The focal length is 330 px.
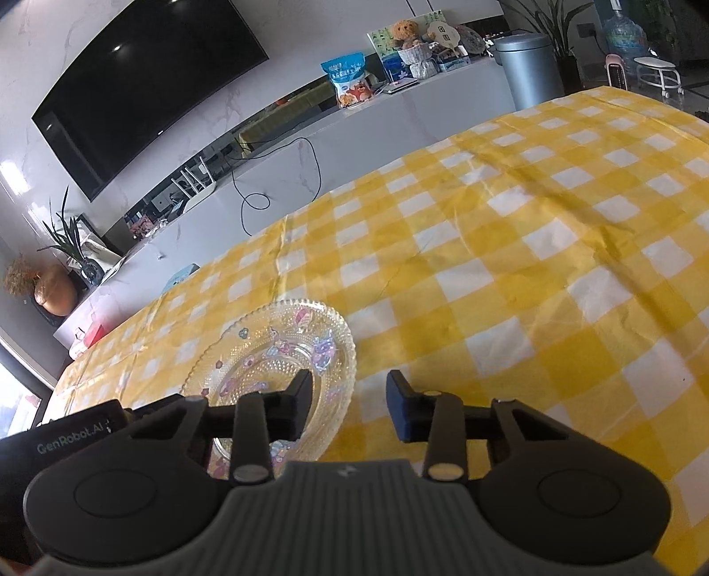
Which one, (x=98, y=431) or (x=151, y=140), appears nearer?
(x=98, y=431)

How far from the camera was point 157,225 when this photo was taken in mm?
1506

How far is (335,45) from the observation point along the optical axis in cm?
116.9

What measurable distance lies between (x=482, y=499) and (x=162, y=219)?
182.0 cm

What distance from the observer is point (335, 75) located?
1.242 metres

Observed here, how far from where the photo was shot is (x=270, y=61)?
117.9 cm

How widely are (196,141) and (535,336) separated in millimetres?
1676

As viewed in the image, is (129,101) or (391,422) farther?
(129,101)

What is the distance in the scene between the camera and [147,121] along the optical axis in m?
1.168

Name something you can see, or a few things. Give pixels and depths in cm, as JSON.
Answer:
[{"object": "tablecloth", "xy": [532, 266], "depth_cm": 17.4}]

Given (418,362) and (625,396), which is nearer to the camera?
(625,396)

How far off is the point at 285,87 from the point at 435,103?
67.5 centimetres

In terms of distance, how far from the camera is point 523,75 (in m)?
0.942

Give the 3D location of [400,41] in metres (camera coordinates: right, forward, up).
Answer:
(0.229, 1.139, 1.145)

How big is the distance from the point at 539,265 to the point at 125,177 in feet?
6.201

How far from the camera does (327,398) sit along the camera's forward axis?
0.560 feet

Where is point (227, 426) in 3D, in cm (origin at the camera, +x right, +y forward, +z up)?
(-3.5, 8.6, -3.7)

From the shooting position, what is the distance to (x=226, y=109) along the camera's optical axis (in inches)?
51.10
